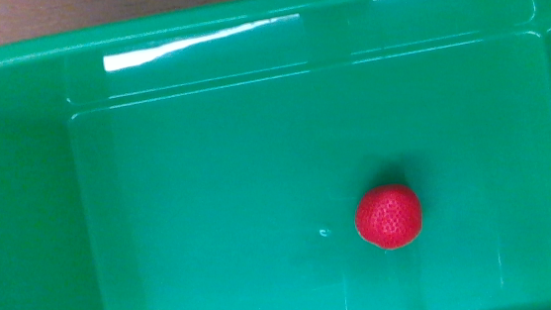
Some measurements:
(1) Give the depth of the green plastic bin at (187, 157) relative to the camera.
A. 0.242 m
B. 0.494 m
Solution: B
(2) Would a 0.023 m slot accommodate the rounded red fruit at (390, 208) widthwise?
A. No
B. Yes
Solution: A
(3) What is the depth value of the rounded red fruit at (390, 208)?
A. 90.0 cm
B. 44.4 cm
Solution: B
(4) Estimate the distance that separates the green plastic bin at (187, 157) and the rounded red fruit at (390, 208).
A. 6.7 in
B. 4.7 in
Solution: A
